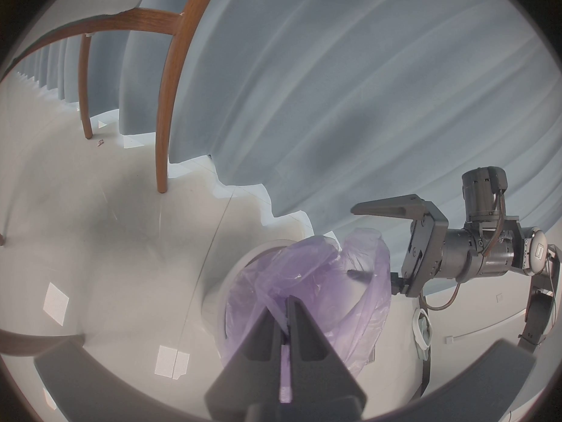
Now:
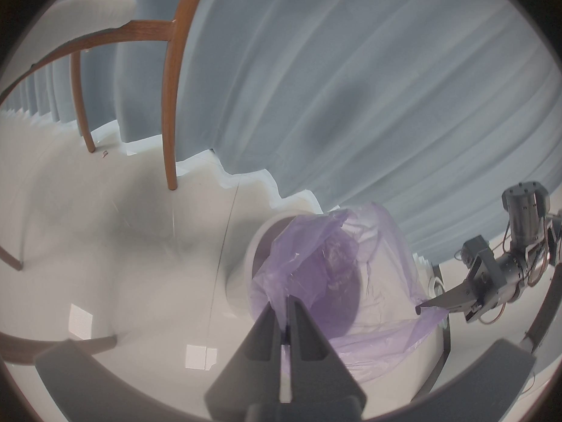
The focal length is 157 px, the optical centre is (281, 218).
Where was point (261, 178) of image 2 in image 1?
[256, 193]
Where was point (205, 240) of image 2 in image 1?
[188, 250]
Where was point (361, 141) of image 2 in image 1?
[364, 168]
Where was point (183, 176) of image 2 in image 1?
[176, 180]
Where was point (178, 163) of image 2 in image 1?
[171, 165]
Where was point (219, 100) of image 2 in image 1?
[224, 106]
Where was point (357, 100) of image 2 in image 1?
[366, 126]
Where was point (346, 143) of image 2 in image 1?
[348, 170]
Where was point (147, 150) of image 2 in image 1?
[143, 146]
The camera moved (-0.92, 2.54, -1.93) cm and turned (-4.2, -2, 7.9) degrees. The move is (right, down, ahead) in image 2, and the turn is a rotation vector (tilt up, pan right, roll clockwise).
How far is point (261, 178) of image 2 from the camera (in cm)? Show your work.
Same point in image 1: (256, 193)
Lens distortion: small
Corrected for the turn = (256, 193) rotated by (4.2, 2, -7.9) degrees = (257, 185)
Disparity in y = 185 - 178 = 7 px, too small to triangulate
Depth ≈ 59.4 cm
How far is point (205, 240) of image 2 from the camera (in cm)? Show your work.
Same point in image 1: (188, 250)
Lens distortion: too large to triangulate
Depth ≈ 39.0 cm
